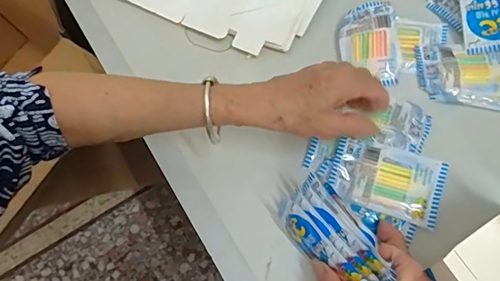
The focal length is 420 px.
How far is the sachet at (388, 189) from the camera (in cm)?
39.4
